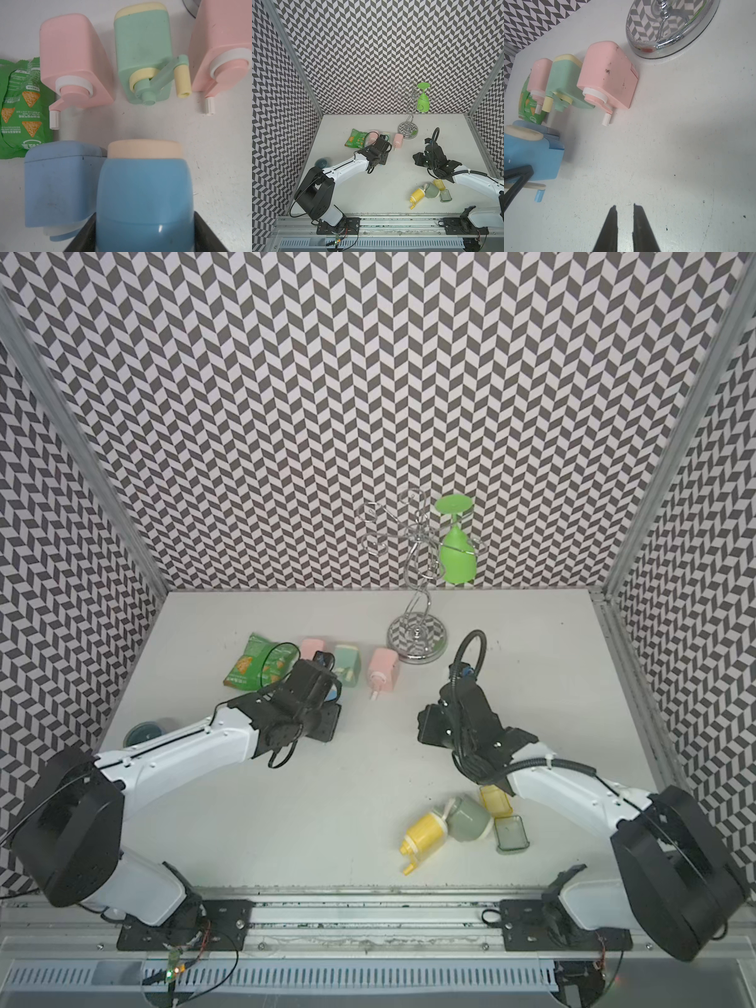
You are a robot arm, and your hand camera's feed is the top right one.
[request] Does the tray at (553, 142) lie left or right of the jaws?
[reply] Left.
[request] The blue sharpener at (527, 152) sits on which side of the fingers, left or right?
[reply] Left.
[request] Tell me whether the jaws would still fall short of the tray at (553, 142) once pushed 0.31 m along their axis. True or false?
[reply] False.
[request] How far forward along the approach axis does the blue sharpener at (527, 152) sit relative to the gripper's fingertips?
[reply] 4 in.
